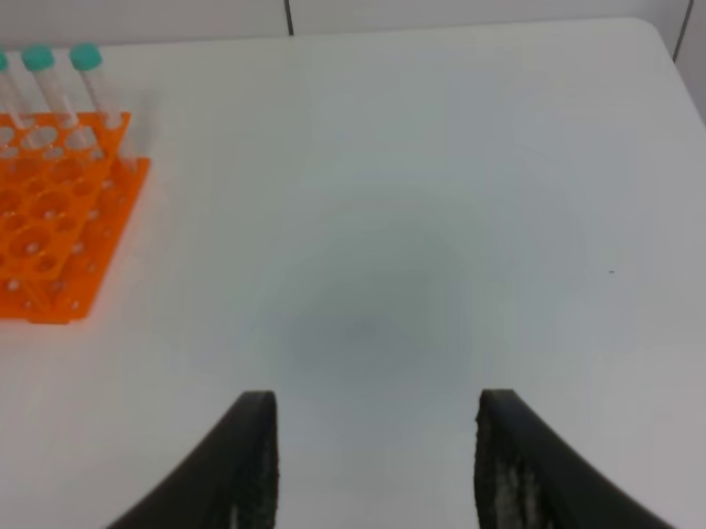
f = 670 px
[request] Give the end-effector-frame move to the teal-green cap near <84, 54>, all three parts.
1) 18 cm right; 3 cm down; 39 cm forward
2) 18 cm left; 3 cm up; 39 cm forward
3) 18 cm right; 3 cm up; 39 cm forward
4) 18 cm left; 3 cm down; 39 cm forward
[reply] 2) 18 cm left; 3 cm up; 39 cm forward
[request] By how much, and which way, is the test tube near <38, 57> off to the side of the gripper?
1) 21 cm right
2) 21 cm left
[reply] 2) 21 cm left
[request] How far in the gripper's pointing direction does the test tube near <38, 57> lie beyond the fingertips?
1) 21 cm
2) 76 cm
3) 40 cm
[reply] 3) 40 cm
